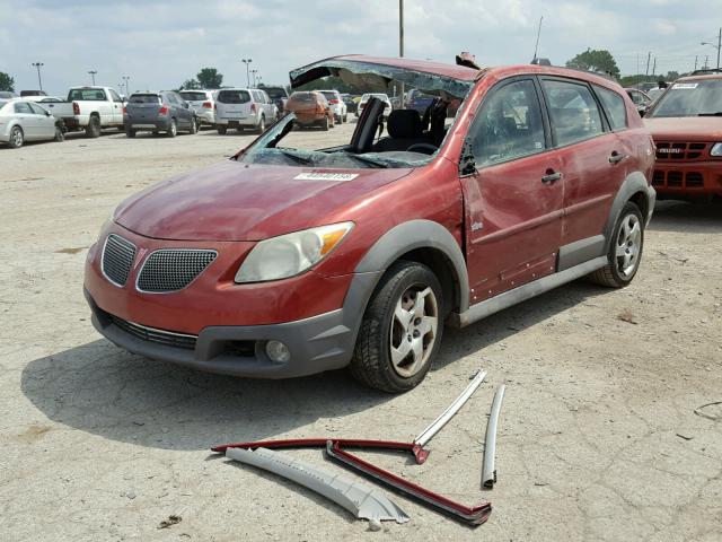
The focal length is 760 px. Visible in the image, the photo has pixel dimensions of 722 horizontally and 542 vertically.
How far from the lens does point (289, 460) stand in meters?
3.23

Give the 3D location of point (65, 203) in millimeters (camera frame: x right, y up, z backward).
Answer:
(-4130, 940, -10594)

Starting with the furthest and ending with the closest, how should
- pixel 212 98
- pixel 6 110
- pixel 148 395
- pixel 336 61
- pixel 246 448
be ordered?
pixel 212 98 → pixel 6 110 → pixel 336 61 → pixel 148 395 → pixel 246 448

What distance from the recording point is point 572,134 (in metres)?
5.21

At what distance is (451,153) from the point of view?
4.25m

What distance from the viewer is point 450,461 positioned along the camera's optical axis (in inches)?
130

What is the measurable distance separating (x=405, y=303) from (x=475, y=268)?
2.00 ft

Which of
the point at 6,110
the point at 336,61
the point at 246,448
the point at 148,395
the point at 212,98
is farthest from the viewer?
the point at 212,98

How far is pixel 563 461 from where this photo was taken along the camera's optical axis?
3295 millimetres

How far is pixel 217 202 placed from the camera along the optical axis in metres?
3.89

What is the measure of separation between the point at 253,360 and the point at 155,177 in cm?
1078

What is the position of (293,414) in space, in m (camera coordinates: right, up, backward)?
(-0.33, -0.72, -3.77)

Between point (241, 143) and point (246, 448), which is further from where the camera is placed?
point (241, 143)

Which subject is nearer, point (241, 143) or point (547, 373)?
point (547, 373)

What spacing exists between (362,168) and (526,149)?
1166mm

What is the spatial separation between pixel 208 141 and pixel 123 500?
22.0 m

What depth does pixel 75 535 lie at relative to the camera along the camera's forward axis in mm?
2771

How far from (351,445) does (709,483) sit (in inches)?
59.2

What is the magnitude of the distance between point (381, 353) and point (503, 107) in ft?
6.18

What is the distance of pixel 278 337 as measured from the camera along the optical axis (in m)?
3.42

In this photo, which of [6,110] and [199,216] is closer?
[199,216]

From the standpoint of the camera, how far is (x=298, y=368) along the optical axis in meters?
3.51

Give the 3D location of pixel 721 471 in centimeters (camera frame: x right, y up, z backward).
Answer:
(153, -85, -321)
